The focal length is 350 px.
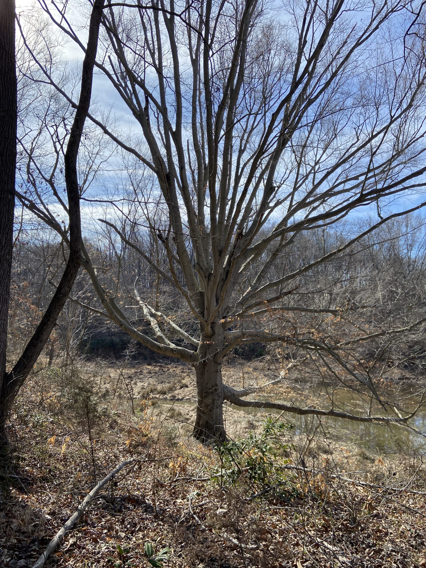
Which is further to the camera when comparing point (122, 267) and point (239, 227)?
point (122, 267)

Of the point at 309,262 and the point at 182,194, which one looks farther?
the point at 309,262

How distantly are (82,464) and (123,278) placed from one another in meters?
9.64

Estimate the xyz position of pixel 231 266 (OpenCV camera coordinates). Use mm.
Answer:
(316, -287, 5758)

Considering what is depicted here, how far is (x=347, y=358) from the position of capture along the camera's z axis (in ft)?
25.4

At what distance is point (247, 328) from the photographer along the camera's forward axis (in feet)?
47.4

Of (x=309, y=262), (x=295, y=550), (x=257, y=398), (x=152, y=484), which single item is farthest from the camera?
(x=309, y=262)

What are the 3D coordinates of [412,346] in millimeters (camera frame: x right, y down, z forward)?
(11836, 3674, 20453)

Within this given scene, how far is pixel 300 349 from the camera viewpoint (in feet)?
30.2

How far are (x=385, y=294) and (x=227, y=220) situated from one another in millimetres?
11666

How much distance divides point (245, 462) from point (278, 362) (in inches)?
502

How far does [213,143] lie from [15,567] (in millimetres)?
5811

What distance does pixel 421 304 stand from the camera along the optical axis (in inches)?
806

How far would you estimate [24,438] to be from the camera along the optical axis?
502cm

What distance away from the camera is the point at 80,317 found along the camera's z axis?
16.8 meters

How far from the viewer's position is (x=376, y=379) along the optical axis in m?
7.67

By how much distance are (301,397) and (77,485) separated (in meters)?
8.52

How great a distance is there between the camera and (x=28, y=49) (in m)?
5.54

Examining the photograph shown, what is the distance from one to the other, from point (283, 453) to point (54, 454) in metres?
3.42

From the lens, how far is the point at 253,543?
3107 mm

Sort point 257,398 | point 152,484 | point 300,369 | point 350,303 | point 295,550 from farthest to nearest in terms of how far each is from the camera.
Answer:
point 257,398 → point 300,369 → point 350,303 → point 152,484 → point 295,550

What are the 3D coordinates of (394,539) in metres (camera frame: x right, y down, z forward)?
(1.74, 2.44, 3.30)

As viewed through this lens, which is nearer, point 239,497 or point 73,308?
point 239,497
